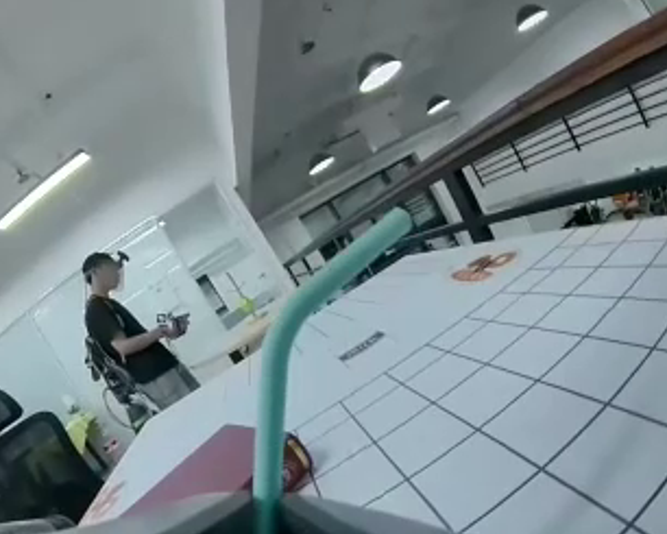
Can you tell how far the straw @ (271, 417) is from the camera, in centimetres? roughly 9.4 centimetres
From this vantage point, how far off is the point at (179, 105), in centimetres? roughly 377.3 centimetres
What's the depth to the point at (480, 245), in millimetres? roughly 735 millimetres
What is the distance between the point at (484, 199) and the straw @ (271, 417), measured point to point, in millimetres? roughly 7790 millimetres
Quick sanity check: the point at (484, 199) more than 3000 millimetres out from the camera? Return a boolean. true
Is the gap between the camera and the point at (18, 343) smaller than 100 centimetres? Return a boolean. false
